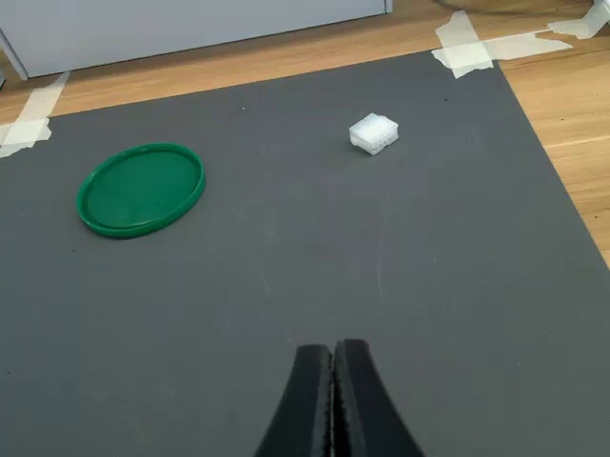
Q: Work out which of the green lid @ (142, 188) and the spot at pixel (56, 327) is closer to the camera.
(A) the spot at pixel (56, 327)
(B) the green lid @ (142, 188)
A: A
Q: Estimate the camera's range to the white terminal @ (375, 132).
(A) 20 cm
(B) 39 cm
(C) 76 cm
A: B
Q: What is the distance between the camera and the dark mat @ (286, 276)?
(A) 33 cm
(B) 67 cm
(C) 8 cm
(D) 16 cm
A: A
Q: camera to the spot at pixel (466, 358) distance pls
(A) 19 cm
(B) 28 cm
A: B
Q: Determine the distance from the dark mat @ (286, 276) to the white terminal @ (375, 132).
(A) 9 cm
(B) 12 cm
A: B
